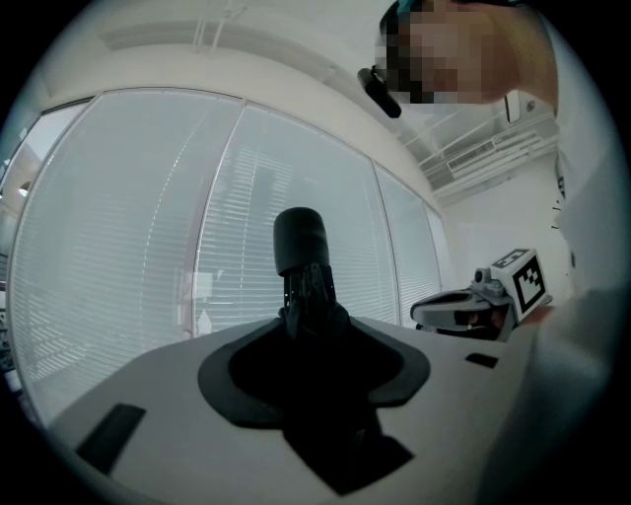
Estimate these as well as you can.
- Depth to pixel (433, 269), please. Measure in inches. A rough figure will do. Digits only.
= 56
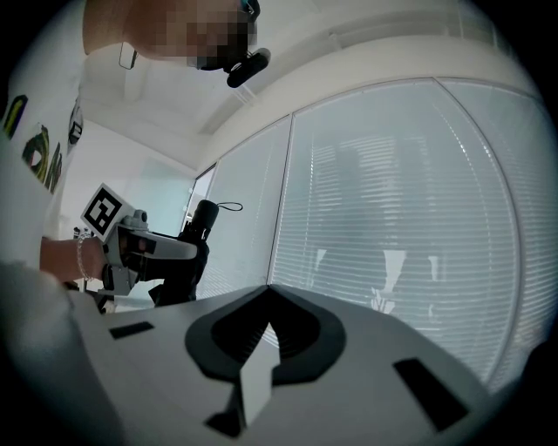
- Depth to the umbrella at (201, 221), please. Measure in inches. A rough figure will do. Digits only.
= 8
